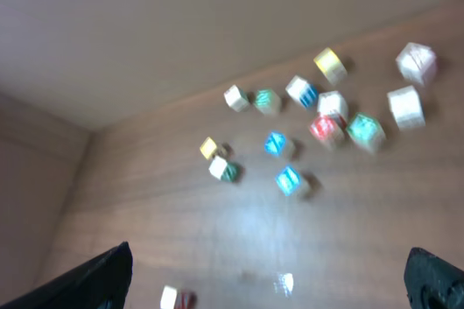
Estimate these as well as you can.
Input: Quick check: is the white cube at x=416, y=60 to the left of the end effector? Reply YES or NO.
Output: NO
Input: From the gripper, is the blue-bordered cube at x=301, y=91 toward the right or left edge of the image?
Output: right
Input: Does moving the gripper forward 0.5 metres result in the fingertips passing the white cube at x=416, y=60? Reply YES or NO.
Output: YES
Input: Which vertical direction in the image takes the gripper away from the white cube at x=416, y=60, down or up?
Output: down
